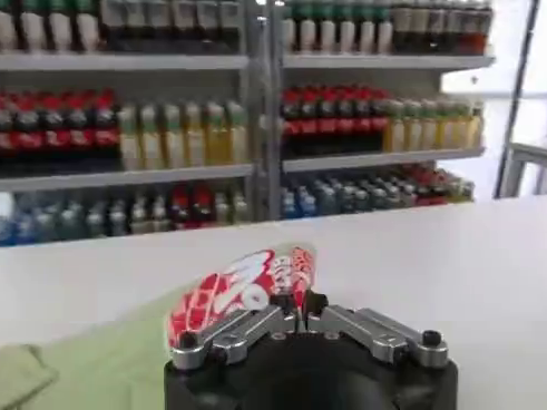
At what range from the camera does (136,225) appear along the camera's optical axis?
126.5cm

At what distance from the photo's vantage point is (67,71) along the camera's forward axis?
4.391 ft

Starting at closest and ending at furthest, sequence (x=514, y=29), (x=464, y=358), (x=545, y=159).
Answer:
(x=464, y=358) < (x=545, y=159) < (x=514, y=29)

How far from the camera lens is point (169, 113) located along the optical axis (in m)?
1.224

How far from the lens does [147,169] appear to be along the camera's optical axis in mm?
1238

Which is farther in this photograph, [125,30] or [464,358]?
[125,30]

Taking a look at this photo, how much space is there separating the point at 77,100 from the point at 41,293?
940 mm

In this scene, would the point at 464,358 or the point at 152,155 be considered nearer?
the point at 464,358

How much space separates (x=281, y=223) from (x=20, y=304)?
0.375 metres

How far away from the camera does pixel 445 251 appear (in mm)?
525

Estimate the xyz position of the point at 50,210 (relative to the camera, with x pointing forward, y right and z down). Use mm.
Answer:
(1236, -750, 17)

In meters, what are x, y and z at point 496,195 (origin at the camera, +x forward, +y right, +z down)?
(1.493, 0.914, -0.039)

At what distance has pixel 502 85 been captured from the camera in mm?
2128

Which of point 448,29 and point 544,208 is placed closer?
point 544,208

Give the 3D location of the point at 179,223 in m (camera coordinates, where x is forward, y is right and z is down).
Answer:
(1.307, -0.331, 0.065)

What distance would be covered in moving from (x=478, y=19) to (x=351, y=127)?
0.646 metres

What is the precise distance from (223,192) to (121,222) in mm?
395

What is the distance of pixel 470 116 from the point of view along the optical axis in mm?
1480

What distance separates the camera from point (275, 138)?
118.5cm

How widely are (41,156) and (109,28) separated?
1.482ft

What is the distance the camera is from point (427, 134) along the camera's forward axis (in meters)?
1.455

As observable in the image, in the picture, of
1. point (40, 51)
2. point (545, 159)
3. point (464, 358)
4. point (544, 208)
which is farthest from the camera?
point (545, 159)

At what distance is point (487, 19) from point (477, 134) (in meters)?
0.433
